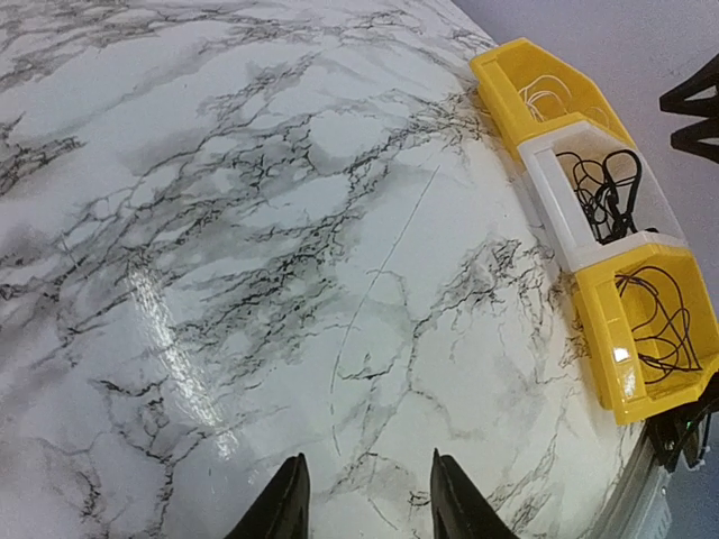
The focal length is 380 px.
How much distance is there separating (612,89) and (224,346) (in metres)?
0.59

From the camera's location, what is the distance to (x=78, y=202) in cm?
15.2

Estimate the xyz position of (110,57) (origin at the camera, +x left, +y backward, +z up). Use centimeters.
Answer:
(17.9, -19.3, 15.4)

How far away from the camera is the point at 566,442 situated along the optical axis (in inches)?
8.67

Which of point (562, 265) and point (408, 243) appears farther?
point (562, 265)

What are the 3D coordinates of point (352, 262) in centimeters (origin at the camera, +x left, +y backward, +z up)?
(0.8, -20.8, 0.8)

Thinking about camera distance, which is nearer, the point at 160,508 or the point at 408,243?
the point at 160,508

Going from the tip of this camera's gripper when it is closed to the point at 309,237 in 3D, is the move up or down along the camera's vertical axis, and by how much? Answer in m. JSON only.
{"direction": "up", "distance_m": 0.075}

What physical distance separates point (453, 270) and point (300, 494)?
180 mm

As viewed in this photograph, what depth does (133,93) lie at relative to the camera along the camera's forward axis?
191 mm

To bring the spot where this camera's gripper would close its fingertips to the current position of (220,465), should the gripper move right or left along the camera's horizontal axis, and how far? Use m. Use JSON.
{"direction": "left", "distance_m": 0.062}

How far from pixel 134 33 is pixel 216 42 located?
68 millimetres

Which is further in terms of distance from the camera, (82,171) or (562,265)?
(562,265)

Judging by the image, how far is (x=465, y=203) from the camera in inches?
10.68

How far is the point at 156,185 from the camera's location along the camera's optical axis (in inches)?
6.91

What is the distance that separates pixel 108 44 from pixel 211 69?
0.09 metres

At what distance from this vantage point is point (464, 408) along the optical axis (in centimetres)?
19.9

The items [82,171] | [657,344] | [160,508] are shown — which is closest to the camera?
[160,508]

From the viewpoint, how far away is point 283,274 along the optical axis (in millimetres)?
187

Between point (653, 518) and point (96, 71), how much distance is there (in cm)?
58.0

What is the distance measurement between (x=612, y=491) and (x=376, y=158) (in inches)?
12.28

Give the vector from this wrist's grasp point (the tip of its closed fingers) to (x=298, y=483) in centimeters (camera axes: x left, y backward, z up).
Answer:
(1.7, 1.1, 0.3)

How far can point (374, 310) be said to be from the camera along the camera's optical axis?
0.660 feet

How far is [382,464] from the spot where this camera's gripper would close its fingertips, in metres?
0.08

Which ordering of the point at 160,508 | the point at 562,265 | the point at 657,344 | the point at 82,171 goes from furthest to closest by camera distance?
the point at 657,344, the point at 562,265, the point at 82,171, the point at 160,508

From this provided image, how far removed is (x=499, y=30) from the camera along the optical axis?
0.52 meters

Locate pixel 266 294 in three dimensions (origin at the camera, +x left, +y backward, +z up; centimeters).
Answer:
(4.8, -17.9, -0.8)
